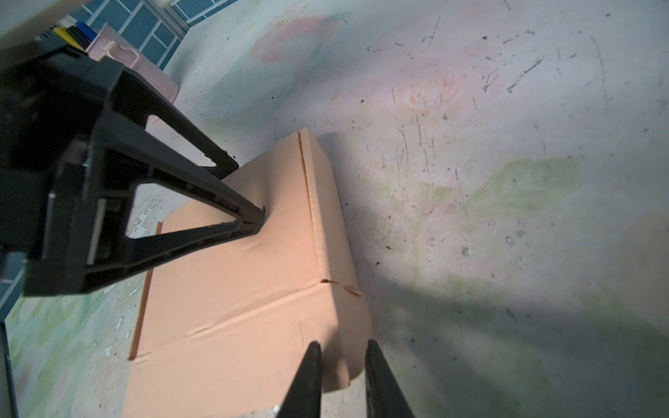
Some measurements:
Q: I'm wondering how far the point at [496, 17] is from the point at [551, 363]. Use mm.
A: Looks like 210 millimetres.
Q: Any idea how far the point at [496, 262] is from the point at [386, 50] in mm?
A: ~195 millimetres
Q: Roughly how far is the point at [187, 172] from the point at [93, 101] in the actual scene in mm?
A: About 45 millimetres, straight-line.
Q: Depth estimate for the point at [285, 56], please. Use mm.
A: The depth is 308 millimetres.
